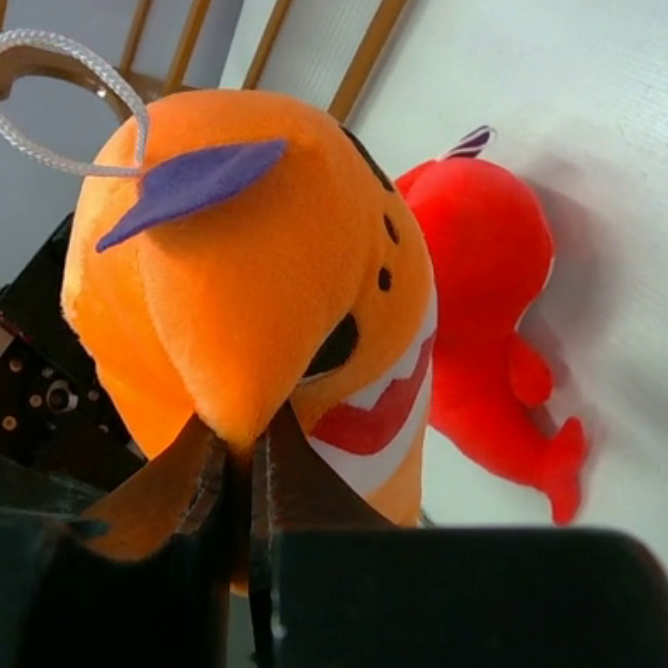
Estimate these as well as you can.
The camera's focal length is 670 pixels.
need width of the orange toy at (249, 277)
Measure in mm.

roughly 87mm

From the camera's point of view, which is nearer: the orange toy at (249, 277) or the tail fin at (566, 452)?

the orange toy

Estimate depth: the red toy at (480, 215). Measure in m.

roughly 0.363m

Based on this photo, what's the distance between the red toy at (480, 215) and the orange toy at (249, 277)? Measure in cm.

roughly 27.3cm

